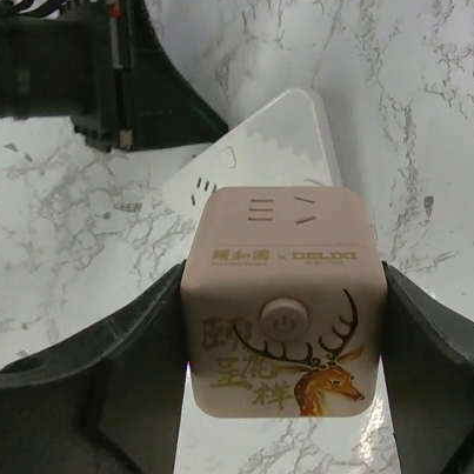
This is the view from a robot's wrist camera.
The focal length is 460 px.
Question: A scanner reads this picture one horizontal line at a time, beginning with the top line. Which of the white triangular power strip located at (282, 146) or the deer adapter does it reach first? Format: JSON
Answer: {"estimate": "the white triangular power strip"}

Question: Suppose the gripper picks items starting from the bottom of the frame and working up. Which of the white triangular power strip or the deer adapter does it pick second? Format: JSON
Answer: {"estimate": "the white triangular power strip"}

